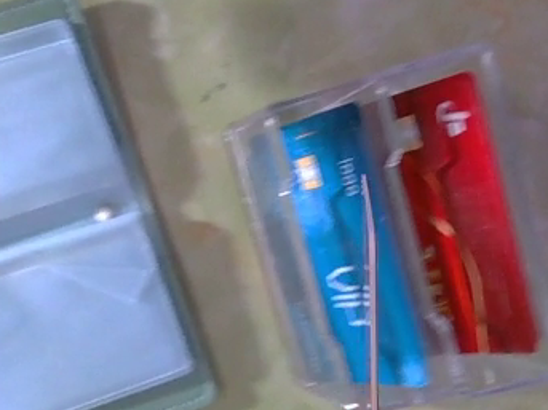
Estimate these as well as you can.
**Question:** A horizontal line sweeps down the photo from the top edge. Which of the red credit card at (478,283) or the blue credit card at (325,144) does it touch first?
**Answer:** The blue credit card.

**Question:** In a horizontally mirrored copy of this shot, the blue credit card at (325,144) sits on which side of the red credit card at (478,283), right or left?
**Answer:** Right.

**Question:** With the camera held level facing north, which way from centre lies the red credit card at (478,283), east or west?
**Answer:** East.

